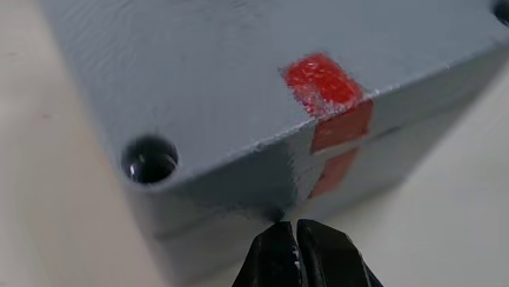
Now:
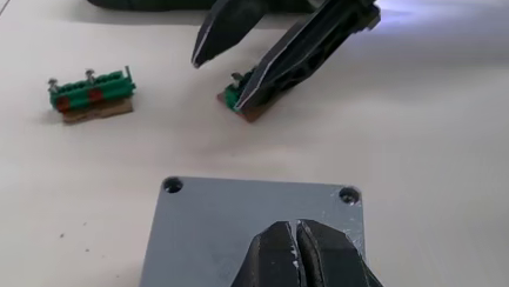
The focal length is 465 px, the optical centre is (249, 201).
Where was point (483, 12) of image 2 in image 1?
out of view
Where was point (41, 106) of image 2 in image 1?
out of view
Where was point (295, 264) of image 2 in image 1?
on the gripper
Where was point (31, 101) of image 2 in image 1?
out of view
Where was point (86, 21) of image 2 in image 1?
out of view
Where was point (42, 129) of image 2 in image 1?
out of view
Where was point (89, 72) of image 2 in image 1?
out of view
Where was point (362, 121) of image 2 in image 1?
out of view
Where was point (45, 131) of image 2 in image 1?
out of view
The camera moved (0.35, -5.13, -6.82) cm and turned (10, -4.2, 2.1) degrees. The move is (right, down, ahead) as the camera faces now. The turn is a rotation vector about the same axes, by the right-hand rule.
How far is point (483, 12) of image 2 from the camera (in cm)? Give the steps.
In image 1: out of view, so can't triangulate
Depth ~ 32.8 cm
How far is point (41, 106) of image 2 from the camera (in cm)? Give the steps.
In image 1: out of view, so can't triangulate
Depth ~ 28.0 cm
